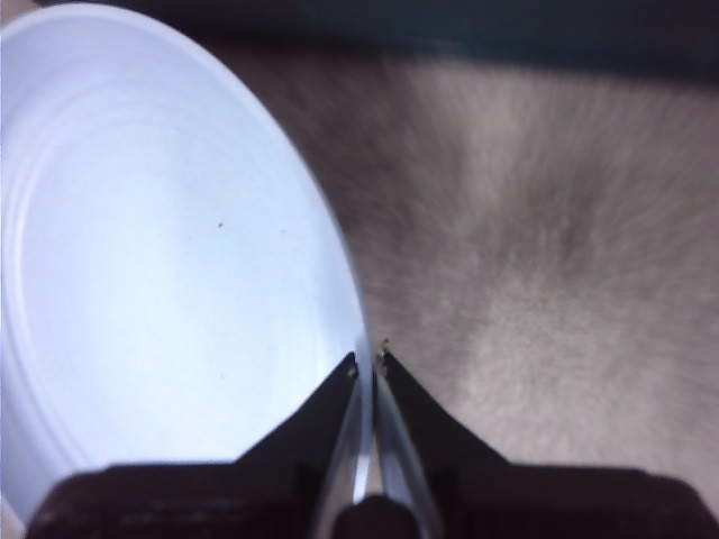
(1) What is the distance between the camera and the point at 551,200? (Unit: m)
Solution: Its depth is about 0.152m.
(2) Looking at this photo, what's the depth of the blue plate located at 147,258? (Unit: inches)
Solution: About 6.6in.
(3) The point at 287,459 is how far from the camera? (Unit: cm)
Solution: 8.0cm or so.
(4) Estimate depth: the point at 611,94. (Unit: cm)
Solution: Maybe 14.2cm.
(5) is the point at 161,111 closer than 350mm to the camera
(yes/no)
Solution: yes
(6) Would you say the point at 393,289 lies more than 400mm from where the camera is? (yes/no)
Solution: no
